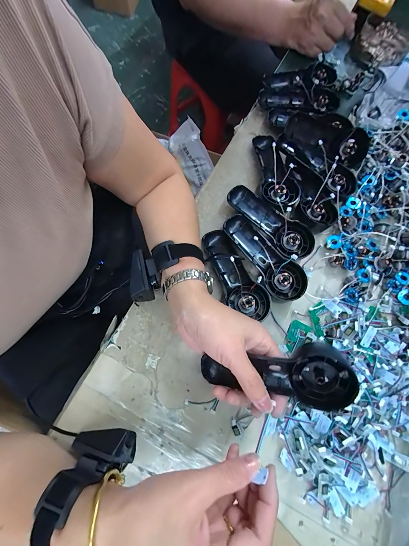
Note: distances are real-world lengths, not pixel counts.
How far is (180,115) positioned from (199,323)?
4.022ft

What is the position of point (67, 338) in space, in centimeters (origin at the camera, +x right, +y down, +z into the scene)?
(-25.6, 12.3, 42.5)

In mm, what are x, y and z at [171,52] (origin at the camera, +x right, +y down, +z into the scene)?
(-113, -760, 783)

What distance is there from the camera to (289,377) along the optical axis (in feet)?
0.791

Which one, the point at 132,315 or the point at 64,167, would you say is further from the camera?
the point at 132,315

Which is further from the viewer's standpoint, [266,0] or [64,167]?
[266,0]

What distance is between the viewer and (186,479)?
0.614 feet

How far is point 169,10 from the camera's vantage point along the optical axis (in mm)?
636

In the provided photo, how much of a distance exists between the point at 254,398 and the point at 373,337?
0.207 meters

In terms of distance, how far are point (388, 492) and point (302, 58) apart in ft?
2.437

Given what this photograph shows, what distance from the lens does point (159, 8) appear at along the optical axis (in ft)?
2.238

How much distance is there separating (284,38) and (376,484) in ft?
2.676

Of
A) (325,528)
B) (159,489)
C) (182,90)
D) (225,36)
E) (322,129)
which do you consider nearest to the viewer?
(159,489)

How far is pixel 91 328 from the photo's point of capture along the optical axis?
43.8 cm

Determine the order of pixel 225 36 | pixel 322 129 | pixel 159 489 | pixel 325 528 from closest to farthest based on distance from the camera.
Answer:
pixel 159 489
pixel 325 528
pixel 322 129
pixel 225 36

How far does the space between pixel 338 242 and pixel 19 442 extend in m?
0.492

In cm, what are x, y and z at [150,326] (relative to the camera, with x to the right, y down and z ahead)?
(-7.5, 7.4, 31.7)

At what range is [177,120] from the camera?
3.856 ft

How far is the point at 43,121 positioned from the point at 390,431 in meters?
0.493

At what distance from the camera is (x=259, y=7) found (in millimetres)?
509

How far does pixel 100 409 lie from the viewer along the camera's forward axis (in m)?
0.292

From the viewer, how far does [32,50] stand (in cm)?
14.0

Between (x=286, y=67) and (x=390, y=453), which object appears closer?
(x=390, y=453)
